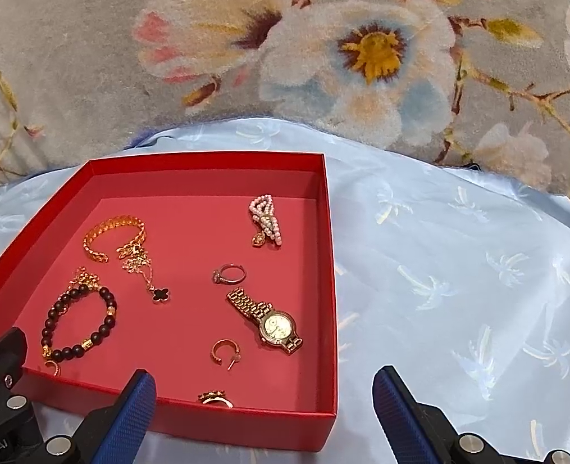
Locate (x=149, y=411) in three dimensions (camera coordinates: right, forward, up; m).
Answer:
(-0.043, 0.094, -0.056)

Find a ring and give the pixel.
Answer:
(229, 274)

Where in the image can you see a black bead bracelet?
(78, 324)

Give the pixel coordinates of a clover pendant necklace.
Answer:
(159, 294)

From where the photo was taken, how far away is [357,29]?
31.3cm

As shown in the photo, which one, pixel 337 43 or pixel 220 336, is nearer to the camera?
pixel 220 336

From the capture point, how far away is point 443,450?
6.3 cm

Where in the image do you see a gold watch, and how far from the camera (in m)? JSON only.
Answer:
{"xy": [269, 321], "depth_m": 0.207}

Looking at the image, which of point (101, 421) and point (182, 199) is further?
point (182, 199)

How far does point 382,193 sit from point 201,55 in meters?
0.243

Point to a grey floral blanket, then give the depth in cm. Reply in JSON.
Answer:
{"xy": [319, 20], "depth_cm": 31.5}

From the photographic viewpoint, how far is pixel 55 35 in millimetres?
311

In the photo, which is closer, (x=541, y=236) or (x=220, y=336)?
(x=220, y=336)

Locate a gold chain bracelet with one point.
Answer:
(100,239)

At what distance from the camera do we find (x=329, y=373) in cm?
15.0

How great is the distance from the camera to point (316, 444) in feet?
0.467

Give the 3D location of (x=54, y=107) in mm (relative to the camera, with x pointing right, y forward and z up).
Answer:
(-305, 376, 182)

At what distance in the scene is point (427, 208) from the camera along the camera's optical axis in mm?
317

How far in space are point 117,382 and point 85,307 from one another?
0.246 ft

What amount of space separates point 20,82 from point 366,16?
0.438m

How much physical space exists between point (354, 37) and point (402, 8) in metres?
0.063

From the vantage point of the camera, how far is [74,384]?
0.424ft

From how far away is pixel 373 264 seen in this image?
27.4 cm
